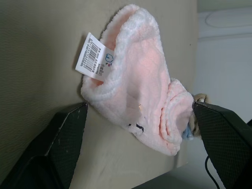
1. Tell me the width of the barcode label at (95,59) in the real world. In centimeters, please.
Approximately 2 cm.
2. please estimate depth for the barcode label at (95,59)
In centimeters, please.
Approximately 9 cm.
